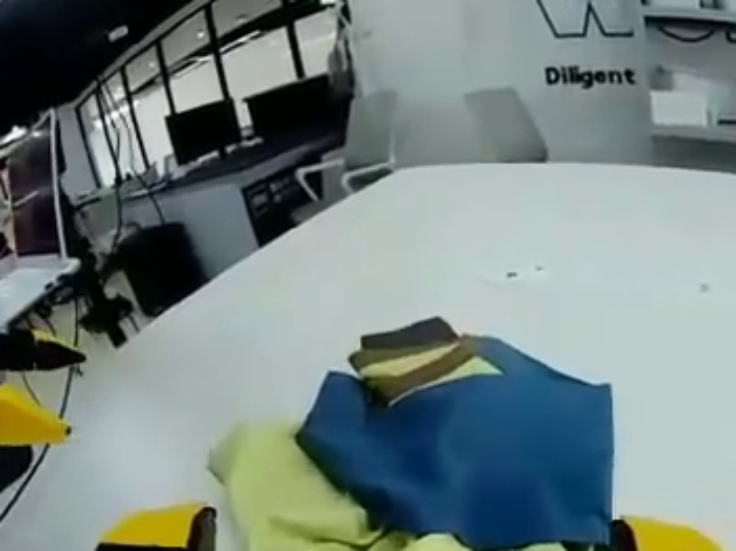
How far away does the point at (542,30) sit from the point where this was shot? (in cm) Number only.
214.9
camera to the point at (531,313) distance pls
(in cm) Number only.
41.7
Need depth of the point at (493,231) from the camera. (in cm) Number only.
63.2
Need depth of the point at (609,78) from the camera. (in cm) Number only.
207.3
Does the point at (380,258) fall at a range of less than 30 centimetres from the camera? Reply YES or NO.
NO.
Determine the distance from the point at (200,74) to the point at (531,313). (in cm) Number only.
484.5
